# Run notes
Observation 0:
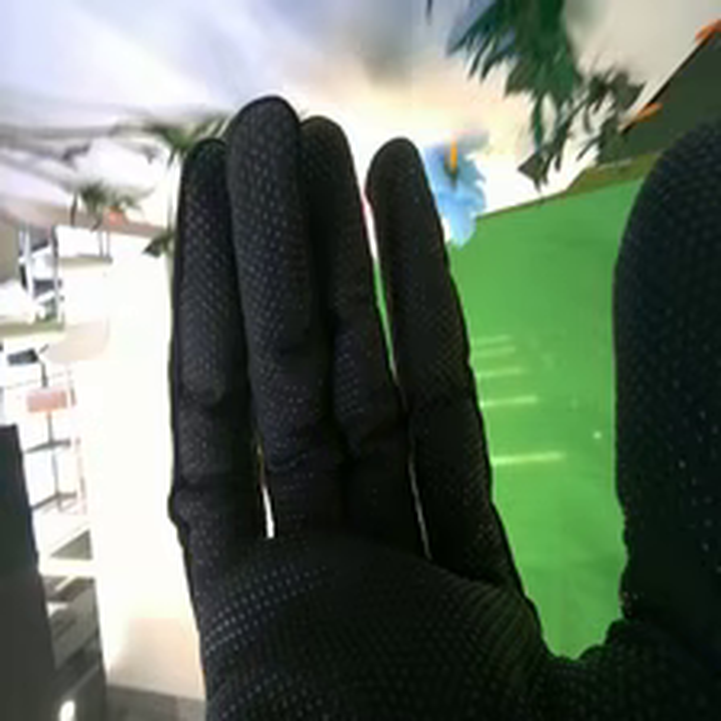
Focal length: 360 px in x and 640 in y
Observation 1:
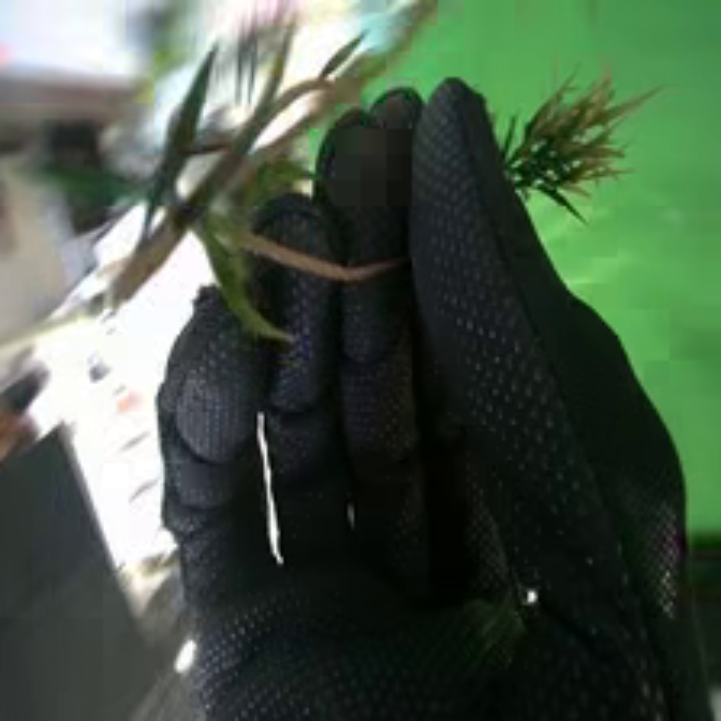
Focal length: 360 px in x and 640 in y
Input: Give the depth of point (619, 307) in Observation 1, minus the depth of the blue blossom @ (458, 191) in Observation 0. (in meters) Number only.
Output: 0.86
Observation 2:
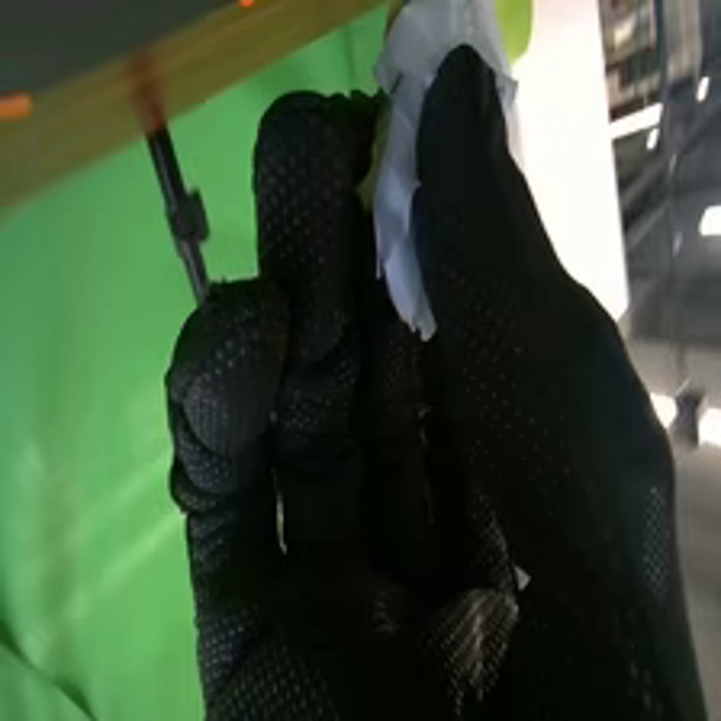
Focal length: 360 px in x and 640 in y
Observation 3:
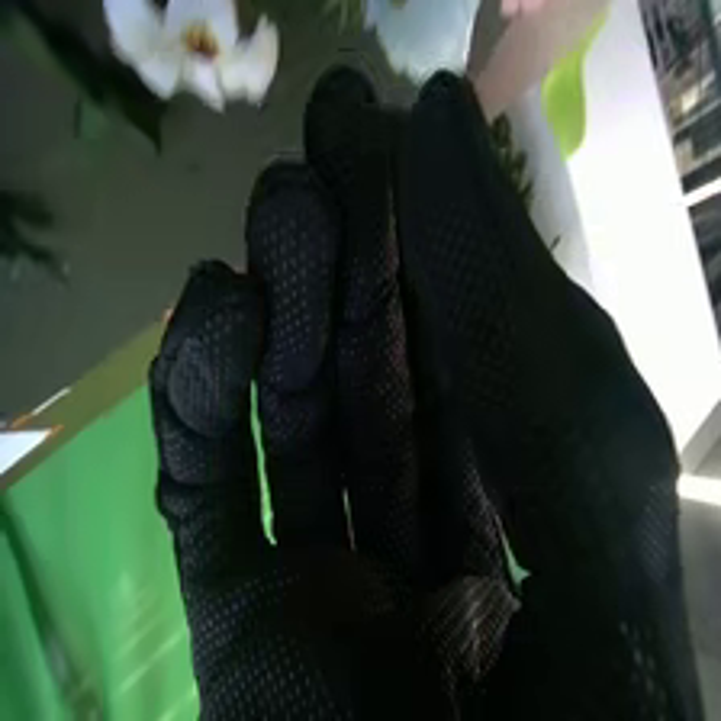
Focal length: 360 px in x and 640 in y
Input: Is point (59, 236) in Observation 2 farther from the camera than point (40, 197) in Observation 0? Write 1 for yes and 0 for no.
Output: 1
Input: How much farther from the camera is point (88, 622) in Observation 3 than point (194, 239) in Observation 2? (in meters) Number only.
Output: 0.72
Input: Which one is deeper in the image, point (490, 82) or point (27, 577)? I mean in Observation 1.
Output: point (490, 82)
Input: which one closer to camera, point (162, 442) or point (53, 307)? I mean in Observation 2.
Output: point (53, 307)
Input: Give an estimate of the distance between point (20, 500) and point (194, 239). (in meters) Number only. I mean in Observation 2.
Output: 1.05
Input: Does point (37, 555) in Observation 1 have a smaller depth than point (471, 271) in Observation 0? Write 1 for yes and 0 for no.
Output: 1
